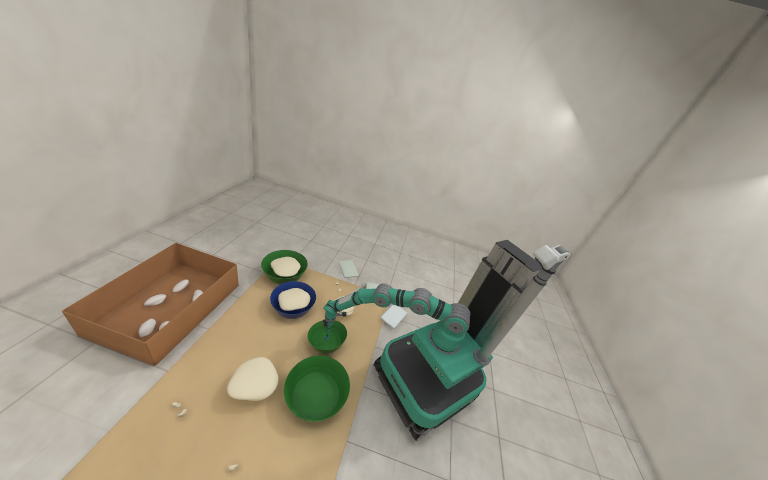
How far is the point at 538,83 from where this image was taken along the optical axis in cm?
239.5

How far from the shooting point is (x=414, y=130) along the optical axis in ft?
9.28

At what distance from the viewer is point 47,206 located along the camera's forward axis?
5.435 ft

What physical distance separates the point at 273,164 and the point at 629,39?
361.8 cm

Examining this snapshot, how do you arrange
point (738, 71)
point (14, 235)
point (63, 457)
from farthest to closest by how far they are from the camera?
point (738, 71)
point (14, 235)
point (63, 457)

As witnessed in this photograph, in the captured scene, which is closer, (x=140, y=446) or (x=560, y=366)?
(x=140, y=446)

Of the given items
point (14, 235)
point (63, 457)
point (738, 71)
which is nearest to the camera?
point (63, 457)

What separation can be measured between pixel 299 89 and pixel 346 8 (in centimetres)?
86.4

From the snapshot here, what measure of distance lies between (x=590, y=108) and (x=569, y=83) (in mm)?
299

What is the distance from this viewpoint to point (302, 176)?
3408 mm

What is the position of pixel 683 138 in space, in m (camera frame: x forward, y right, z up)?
(2.230, 2.468, 0.837)

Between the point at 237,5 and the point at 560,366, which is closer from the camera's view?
the point at 560,366

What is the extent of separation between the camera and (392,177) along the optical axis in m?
3.15

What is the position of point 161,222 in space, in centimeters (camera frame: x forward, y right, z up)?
(245.5, -201.8, 15.9)

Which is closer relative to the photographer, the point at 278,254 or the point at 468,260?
the point at 278,254

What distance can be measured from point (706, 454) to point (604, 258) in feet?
5.21

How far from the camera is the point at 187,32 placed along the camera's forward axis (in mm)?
2134

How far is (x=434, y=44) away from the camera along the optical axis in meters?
2.42

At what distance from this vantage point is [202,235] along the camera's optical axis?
2442mm

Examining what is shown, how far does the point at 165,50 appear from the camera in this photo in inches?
79.54

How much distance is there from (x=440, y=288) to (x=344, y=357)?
118.6cm

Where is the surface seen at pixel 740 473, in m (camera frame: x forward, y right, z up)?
(1.325, 1.746, -1.143)

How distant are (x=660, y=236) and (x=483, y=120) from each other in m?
1.74
